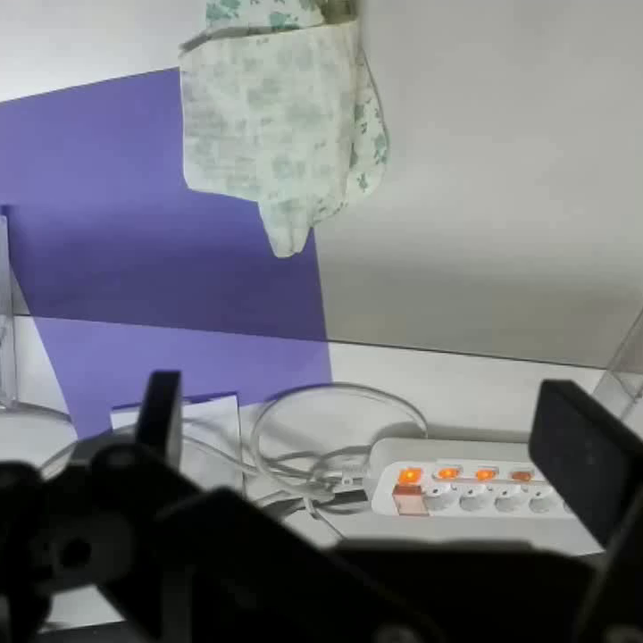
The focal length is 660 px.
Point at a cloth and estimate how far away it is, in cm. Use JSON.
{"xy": [284, 126], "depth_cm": 48.1}
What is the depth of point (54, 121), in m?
0.496
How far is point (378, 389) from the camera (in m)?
0.667
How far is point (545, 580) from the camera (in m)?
0.090
